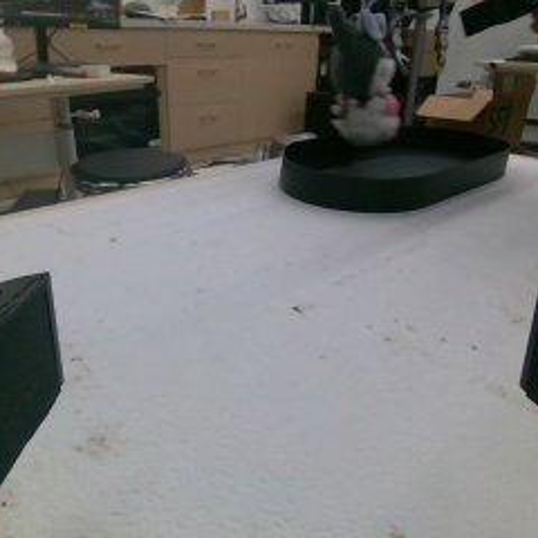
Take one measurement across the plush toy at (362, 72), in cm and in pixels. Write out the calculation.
True size ≈ 6.3 cm
Opposite edges: (333, 74), (393, 71)
Size in pixels = sqrt((393 - 333)^2 + (74 - 71)^2) = 60 px
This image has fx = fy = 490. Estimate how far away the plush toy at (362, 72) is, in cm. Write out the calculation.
Depth = focal length * true size / size in pixels = 490 * 6.3 / 60 = 51.5 cm
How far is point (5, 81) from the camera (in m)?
1.455
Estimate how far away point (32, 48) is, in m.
1.916
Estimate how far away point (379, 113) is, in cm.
53.4
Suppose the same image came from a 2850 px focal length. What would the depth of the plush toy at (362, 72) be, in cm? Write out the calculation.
Depth = focal length * true size / size in pixels = 2850 * 6.3 / 60 = 299.2 cm
